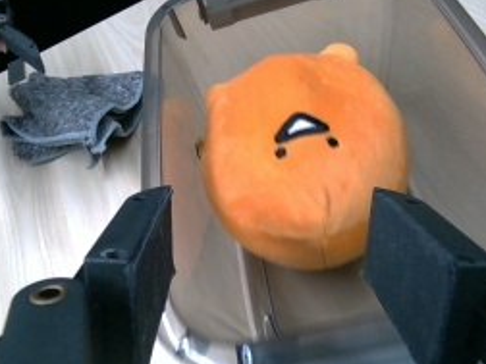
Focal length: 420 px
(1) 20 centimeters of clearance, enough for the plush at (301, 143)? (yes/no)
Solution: Yes
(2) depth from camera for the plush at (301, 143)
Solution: About 20.9 centimeters
